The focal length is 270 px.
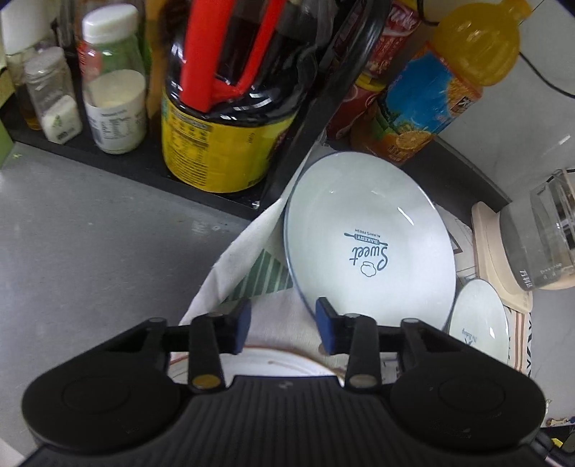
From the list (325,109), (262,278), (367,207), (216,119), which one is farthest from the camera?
(367,207)

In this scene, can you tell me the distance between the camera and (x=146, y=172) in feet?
0.64

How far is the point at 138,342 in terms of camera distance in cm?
8.0

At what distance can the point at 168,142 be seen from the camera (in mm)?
171

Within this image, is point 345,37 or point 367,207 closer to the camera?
point 345,37

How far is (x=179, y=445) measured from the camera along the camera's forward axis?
37 mm

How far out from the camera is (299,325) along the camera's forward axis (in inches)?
8.23

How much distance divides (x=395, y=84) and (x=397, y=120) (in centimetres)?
3.9

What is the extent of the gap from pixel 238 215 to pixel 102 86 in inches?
6.38

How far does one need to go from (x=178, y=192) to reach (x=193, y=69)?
11.9cm

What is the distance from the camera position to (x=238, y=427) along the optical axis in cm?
4.4

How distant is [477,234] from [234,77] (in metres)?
0.39

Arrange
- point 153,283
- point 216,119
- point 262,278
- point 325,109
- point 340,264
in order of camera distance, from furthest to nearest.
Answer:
point 340,264
point 262,278
point 153,283
point 216,119
point 325,109

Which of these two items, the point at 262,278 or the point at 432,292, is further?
the point at 432,292

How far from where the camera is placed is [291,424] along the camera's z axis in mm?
46

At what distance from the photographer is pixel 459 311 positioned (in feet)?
0.88

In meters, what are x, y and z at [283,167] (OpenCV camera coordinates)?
(0.000, -0.044, 0.160)

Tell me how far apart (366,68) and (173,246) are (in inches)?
9.49

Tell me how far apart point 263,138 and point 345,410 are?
0.487 feet

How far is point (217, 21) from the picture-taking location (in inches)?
3.36

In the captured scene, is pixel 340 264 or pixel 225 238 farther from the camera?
pixel 340 264

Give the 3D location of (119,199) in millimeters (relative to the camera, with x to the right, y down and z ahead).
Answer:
(-143, -35, 198)

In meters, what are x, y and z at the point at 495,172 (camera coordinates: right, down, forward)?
(0.368, -0.117, 0.348)
